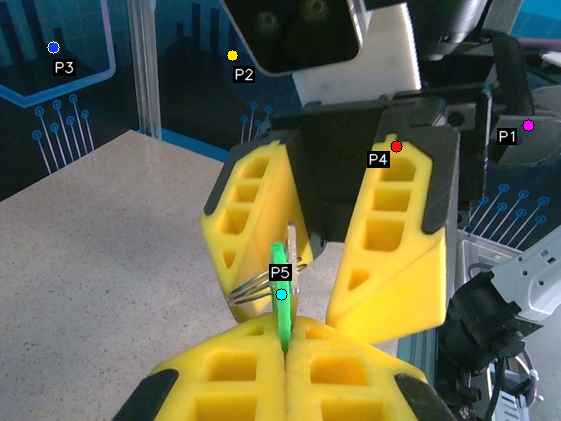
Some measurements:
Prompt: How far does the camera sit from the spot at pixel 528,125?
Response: 19.1 cm

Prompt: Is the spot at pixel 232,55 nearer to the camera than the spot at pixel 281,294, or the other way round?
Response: The spot at pixel 281,294

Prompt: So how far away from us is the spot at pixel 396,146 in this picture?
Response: 10.8 cm

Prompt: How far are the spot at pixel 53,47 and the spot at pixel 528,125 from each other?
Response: 70.3 cm

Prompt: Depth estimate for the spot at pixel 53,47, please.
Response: 58.4 cm

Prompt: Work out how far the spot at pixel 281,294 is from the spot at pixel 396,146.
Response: 6.4 cm

